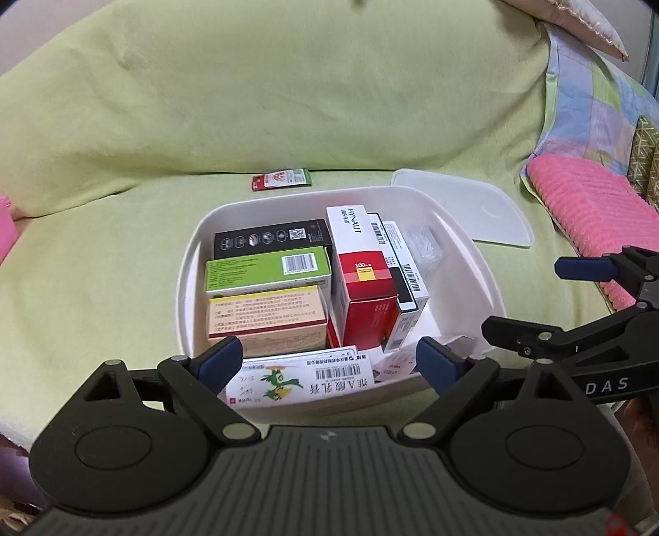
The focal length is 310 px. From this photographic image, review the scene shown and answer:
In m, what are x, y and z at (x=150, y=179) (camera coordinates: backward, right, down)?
(-0.615, -0.426, -0.210)

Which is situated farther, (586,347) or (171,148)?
(171,148)

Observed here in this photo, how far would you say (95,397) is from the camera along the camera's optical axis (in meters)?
0.07

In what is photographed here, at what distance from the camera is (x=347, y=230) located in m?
0.32

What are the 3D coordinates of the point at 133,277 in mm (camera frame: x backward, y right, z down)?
(-424, -320, 13)

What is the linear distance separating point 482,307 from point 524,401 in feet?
0.77

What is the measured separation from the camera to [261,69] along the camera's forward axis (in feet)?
1.52

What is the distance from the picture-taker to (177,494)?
3.8 cm

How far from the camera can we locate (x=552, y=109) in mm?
501

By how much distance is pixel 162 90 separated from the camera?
1.527 ft

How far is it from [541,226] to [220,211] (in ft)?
1.99

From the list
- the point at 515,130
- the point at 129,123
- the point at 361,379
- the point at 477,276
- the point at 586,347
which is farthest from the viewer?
the point at 515,130

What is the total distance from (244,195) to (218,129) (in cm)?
14.8

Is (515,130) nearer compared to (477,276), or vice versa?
(477,276)

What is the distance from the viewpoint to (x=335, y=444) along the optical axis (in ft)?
0.18

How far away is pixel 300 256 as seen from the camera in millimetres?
299

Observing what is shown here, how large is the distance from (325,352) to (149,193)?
578mm

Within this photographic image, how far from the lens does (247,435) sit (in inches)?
2.23

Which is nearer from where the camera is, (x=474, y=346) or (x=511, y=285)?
(x=474, y=346)

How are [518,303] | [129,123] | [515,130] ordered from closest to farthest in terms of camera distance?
[518,303] < [129,123] < [515,130]

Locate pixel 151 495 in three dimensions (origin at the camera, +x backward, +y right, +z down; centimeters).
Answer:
(-3.6, -3.1, 3.9)

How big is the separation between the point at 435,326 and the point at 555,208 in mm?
456

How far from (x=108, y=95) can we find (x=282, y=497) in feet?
2.41
